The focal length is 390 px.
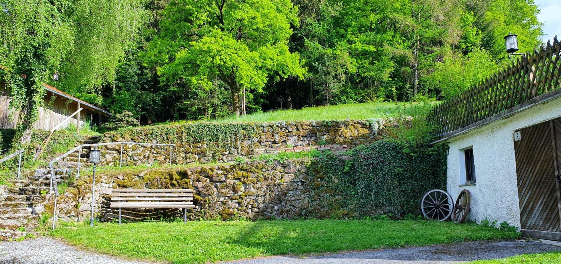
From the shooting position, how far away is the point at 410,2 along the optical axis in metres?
29.5

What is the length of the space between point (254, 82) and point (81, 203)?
12951 millimetres

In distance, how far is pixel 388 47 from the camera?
89.0 ft

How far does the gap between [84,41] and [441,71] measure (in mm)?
18317

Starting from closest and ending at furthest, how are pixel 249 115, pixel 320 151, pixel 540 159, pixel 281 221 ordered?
pixel 540 159 → pixel 281 221 → pixel 320 151 → pixel 249 115

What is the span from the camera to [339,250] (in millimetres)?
6757

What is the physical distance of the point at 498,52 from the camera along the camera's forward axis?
96.1 feet

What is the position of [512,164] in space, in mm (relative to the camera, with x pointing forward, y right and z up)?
(8154, 4836, -677)

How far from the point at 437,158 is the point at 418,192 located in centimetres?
119

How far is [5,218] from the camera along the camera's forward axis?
8797 millimetres

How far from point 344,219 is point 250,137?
6.28 meters

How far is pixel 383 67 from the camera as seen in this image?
92.3 feet

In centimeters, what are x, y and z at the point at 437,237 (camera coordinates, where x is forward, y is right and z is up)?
(737, 295, -198)

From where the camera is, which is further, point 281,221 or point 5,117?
point 5,117

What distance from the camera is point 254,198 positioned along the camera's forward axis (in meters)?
11.3

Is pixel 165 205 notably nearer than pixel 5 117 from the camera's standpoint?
Yes

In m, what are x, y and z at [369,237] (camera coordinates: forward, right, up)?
(7.53, 1.71, -2.04)

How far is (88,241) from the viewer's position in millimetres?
7534

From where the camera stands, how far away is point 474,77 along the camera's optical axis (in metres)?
18.0

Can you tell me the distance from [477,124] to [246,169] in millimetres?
6218

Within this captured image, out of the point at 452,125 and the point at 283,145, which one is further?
the point at 283,145

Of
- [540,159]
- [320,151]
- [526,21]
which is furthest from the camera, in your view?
[526,21]

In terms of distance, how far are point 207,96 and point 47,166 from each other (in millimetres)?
14044
